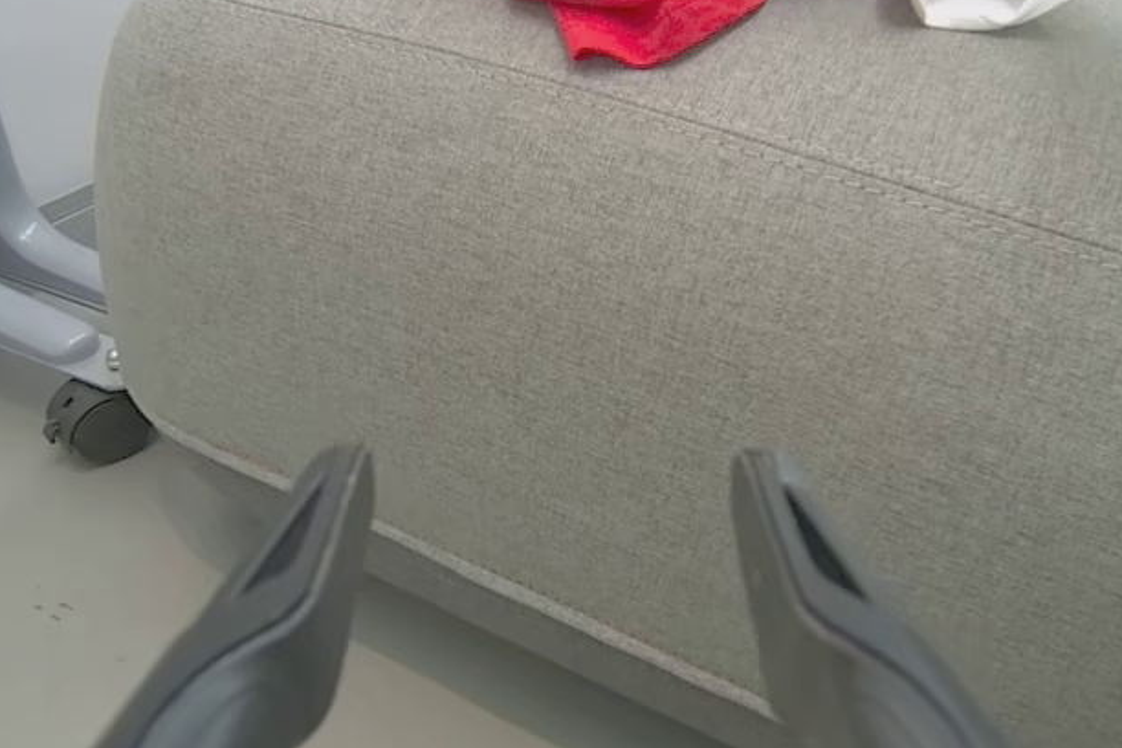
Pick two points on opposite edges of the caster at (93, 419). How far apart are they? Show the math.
Real size: about 6.4 cm
Edges: (52, 399), (145, 445)
Size in pixels = sqrt((145 - 52)^2 + (445 - 399)^2) = 104 px
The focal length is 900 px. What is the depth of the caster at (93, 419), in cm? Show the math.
Distance = focal length * real size / size in pixels = 900 * 6.4 / 104 = 55.4 cm
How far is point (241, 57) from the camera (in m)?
0.345
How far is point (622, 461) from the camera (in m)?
0.330
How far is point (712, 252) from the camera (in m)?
0.290
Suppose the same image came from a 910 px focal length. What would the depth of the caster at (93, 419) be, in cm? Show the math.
Distance = focal length * real size / size in pixels = 910 * 6.4 / 104 = 56.0 cm
